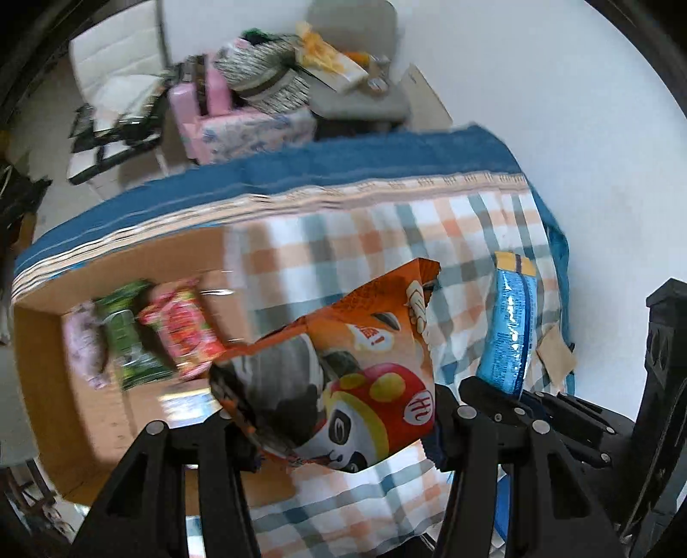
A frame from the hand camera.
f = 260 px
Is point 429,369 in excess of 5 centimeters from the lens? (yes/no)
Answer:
yes
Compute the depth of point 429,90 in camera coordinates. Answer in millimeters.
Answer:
about 753 millimeters
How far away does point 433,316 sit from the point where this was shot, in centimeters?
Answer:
about 34.0 centimeters
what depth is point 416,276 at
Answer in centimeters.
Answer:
about 8.8 centimeters
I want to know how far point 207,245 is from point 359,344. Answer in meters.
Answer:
about 0.180 meters
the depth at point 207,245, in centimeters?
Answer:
about 19.7 centimeters
